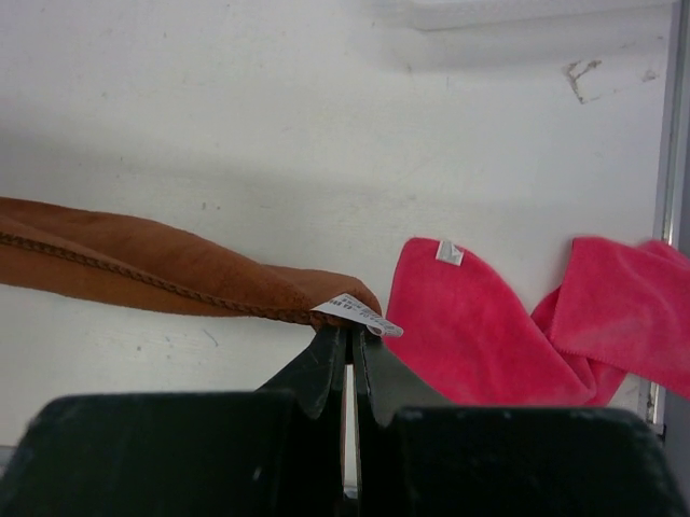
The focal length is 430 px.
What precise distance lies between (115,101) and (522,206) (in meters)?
0.437

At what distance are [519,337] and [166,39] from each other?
1.545 ft

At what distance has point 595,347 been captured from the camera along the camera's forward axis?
0.391 metres

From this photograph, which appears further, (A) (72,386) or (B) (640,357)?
(A) (72,386)

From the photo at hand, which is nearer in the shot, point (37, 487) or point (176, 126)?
point (37, 487)

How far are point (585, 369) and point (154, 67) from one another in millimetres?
526

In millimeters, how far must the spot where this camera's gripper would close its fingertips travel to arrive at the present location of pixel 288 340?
297

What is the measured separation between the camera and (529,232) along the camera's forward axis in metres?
0.431

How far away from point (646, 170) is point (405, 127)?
25.1cm

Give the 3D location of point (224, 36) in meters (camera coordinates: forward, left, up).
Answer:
(0.440, 0.135, 0.240)

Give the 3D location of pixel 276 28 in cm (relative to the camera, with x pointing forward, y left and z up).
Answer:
(43.9, 8.1, 24.7)

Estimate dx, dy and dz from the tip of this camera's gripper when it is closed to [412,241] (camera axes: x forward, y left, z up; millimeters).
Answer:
(282, -61, 42)

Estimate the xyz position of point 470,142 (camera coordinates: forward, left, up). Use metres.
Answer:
(0.434, -0.120, 0.126)

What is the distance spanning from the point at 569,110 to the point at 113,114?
47.4cm

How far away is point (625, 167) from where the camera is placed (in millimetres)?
431

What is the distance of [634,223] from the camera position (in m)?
0.430

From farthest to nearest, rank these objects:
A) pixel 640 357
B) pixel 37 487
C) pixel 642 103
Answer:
1. pixel 642 103
2. pixel 640 357
3. pixel 37 487

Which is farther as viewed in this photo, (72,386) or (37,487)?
(72,386)

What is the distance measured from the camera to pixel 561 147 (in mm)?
432

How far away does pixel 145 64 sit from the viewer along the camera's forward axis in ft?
1.445

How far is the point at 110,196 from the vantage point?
1.439ft

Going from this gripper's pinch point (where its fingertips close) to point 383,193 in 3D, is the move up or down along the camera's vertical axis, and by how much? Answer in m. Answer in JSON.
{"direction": "up", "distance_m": 0.091}

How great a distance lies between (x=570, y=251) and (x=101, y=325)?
48.6 centimetres

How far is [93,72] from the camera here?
44.1 centimetres

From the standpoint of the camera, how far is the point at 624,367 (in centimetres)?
39.4

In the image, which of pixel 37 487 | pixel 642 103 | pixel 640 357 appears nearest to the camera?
pixel 37 487

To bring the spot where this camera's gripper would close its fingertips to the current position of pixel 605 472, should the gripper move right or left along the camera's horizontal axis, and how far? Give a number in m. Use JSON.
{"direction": "right", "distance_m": 0.019}
